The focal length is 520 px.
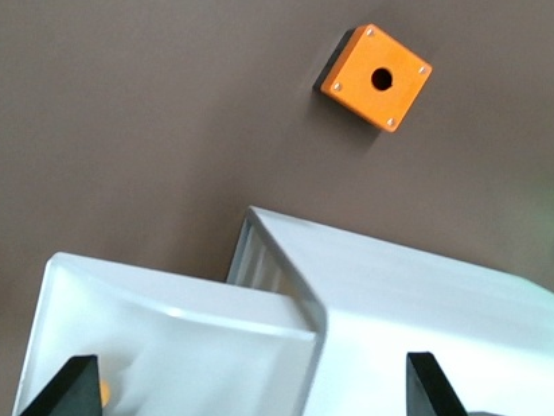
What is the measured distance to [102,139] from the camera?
1.642 feet

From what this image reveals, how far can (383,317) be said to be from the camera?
0.957 ft

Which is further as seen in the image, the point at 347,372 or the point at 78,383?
the point at 347,372

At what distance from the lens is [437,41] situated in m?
0.537

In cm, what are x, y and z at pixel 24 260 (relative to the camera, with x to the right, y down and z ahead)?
(-24.7, 5.1, 51.7)

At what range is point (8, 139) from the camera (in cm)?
48.5

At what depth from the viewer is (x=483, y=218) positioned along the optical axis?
602 mm

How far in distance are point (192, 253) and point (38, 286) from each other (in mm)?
154

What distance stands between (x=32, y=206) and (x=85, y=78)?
0.133m

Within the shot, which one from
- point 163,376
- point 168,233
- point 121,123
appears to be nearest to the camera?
point 163,376

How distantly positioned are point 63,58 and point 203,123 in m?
0.141

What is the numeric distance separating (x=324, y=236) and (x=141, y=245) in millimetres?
186

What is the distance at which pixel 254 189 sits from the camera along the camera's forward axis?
0.541 meters

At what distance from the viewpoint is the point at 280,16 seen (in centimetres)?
50.0

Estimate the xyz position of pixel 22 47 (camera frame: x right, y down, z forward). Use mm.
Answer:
(-232, -146, 467)

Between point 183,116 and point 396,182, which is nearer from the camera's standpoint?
point 183,116

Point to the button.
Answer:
(102,395)

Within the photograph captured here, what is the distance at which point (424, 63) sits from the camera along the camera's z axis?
0.478m
